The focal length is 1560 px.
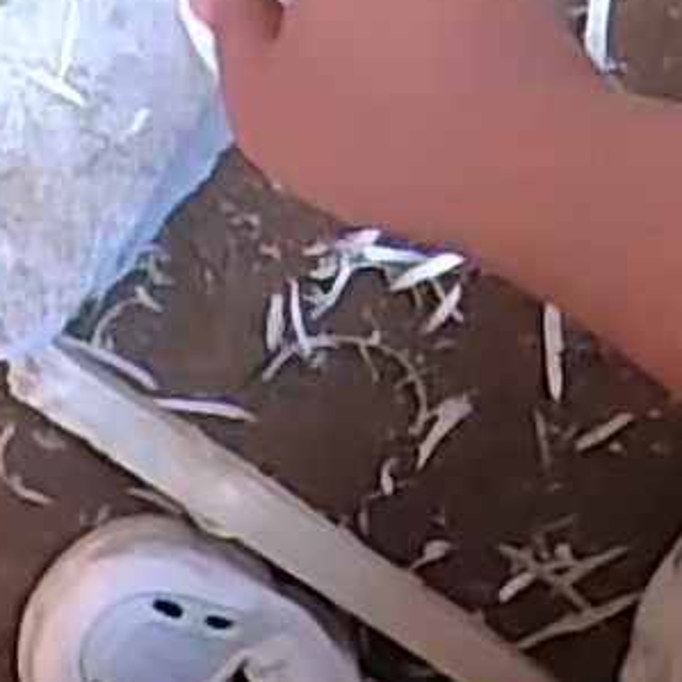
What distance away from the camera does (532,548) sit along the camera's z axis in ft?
2.16

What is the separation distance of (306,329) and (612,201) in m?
0.31

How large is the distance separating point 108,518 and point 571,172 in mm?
338

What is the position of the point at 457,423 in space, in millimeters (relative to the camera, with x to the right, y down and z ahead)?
(48, 34, 638)

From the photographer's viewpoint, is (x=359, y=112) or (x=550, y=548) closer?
(x=359, y=112)

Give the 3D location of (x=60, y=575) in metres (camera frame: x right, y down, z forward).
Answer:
(-0.104, 0.087, 0.585)

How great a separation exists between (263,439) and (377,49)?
0.29 m

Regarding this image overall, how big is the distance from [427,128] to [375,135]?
15 mm

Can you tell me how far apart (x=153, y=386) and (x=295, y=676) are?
120 mm

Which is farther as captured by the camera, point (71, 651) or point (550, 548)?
point (550, 548)

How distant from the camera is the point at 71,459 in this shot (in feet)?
1.97

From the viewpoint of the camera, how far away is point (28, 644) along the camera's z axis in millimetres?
593

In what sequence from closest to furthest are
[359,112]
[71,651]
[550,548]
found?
[359,112] < [71,651] < [550,548]

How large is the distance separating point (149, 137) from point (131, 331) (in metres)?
0.12

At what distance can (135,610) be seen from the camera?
0.57 metres

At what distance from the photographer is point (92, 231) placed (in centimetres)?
49.4

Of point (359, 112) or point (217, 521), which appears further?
point (217, 521)

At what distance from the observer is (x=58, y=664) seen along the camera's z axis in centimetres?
57.4

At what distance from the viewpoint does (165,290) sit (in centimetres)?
58.7

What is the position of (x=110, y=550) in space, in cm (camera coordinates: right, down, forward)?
(-8.5, 7.7, 57.9)

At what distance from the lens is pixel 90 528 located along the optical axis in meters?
0.61

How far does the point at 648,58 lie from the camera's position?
24.09 inches

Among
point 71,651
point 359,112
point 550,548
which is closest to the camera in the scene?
point 359,112
